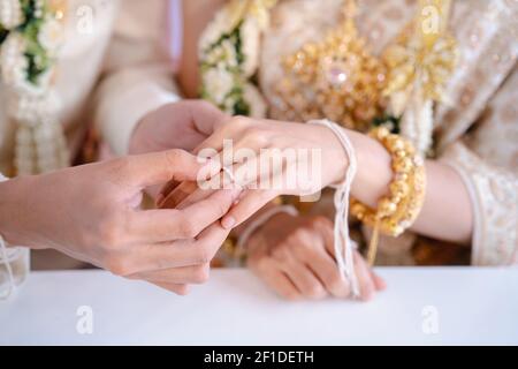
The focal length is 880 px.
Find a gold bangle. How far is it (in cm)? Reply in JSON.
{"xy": [400, 191], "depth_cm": 74.0}
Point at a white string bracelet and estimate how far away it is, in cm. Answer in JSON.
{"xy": [343, 210], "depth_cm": 73.6}
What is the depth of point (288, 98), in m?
0.870
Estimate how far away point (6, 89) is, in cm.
86.5
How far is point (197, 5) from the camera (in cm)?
92.7
